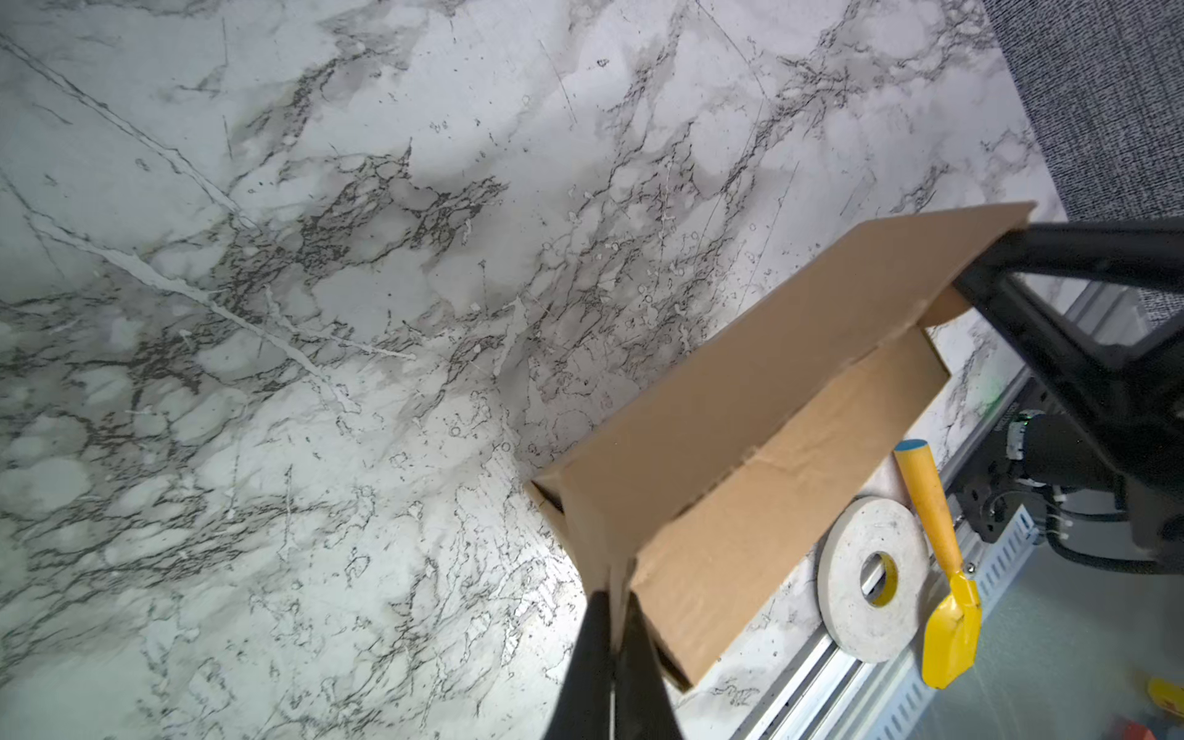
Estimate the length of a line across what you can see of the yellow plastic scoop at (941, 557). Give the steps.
True span ~ 19.7 cm
Edge pixels: (927, 443), (956, 678)
Span in pixels = sqrt((956 - 927)**2 + (678 - 443)**2) = 237 px
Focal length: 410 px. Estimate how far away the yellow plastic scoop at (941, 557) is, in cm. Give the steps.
Depth = focal length * true span / span in pixels = 410 * 19.7 / 237 = 34.1 cm
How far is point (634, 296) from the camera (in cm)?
28.8
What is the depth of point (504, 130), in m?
0.262
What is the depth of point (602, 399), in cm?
27.7
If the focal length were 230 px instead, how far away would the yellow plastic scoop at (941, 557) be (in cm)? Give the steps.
Depth = focal length * true span / span in pixels = 230 * 19.7 / 237 = 19.1 cm
